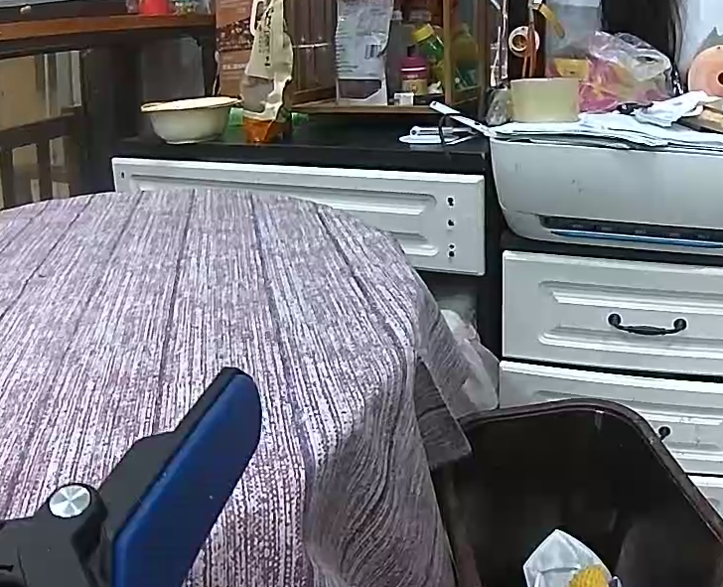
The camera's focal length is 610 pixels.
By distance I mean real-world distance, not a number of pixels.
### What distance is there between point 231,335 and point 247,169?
~628 mm.

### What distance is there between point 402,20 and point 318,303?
~788 mm.

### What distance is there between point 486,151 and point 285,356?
~548 mm.

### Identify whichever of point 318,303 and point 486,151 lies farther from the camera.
Point 486,151.

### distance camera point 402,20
~1078 mm.

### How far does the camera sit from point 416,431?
~397 mm.

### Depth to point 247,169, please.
~1025 mm.

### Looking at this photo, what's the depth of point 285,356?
~417 mm.

